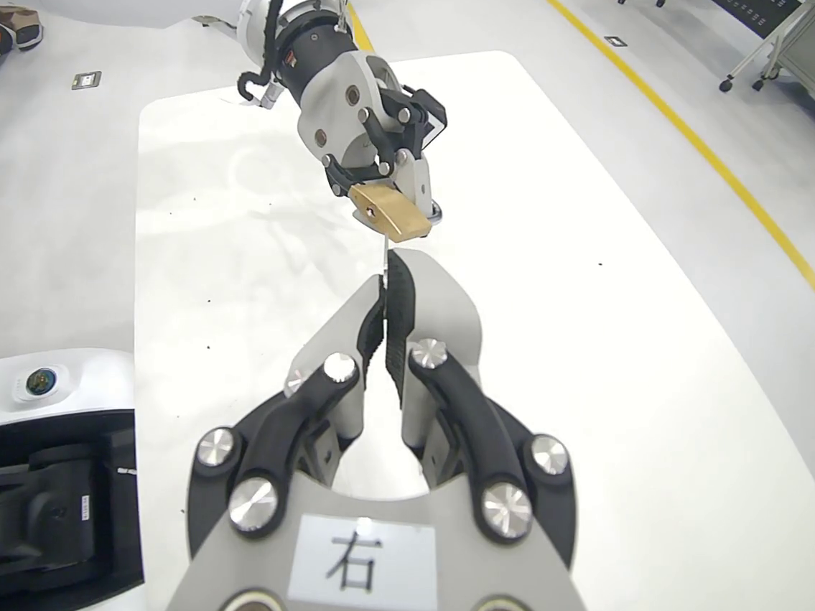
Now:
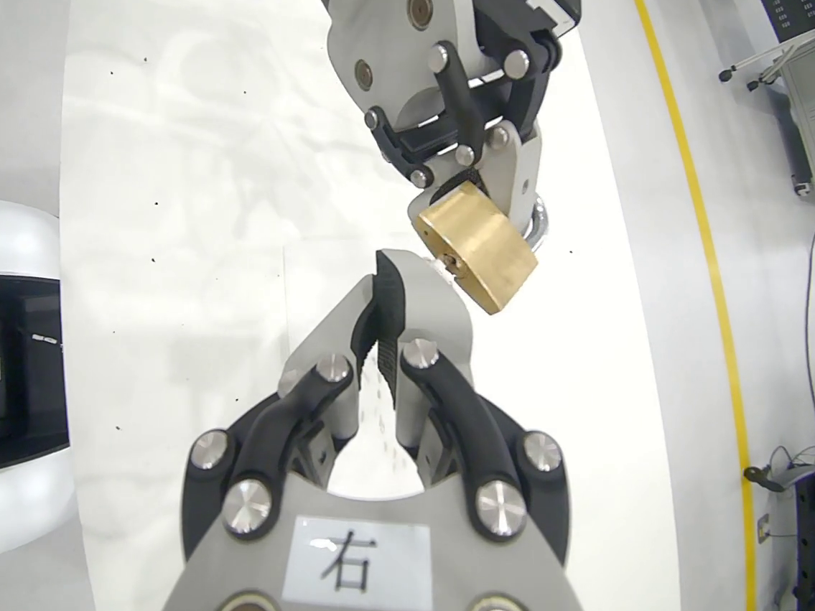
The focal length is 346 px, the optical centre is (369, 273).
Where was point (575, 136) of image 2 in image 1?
[568, 164]
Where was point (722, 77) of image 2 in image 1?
[723, 88]
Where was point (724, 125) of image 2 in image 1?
[747, 129]
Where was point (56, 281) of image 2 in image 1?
[138, 411]
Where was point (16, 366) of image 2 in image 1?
[104, 503]
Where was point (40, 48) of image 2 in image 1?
[120, 228]
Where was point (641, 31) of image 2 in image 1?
[624, 78]
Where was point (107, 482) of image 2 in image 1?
[180, 570]
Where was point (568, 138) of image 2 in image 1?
[562, 168]
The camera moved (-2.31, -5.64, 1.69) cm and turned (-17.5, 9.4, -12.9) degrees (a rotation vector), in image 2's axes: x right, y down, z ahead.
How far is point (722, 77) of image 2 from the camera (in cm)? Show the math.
In image 1: (723, 88)
Lens distortion: too large to triangulate
Estimated depth: about 201.9 cm
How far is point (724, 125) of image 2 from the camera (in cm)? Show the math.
In image 1: (747, 129)
Lens distortion: too large to triangulate
Estimated depth: about 194.7 cm
